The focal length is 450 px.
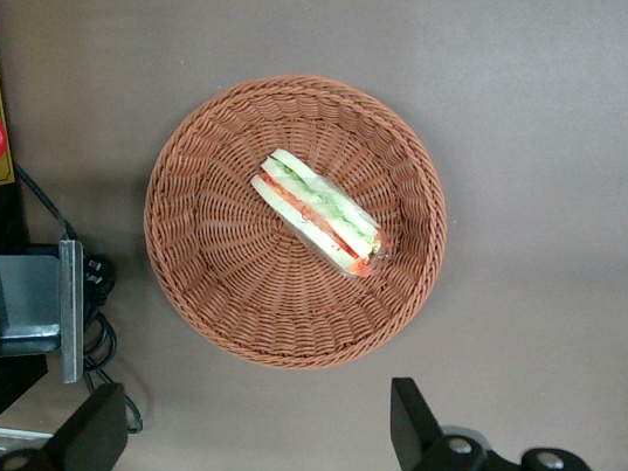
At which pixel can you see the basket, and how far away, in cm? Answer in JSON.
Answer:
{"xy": [198, 283], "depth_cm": 48.8}

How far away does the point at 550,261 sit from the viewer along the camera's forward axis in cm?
49.2

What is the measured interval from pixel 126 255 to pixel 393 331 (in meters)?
0.306

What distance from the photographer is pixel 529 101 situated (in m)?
0.450

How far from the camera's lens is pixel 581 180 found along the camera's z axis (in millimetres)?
467

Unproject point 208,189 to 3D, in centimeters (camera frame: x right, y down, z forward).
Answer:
(-10.9, -4.8, 47.5)

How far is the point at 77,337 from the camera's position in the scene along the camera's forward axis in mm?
456

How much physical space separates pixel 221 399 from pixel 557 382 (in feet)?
1.320

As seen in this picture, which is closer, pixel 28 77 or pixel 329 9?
pixel 329 9

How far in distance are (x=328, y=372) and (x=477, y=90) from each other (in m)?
0.354

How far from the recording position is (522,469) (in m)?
0.101

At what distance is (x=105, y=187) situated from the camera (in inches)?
19.50

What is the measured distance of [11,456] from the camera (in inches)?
3.99

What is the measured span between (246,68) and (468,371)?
420mm

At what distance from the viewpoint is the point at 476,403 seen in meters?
0.541

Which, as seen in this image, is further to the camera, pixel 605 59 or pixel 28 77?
pixel 28 77

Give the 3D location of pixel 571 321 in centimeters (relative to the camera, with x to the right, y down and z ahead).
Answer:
(29.3, 9.8, 50.8)

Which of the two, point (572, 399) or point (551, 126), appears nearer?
point (551, 126)
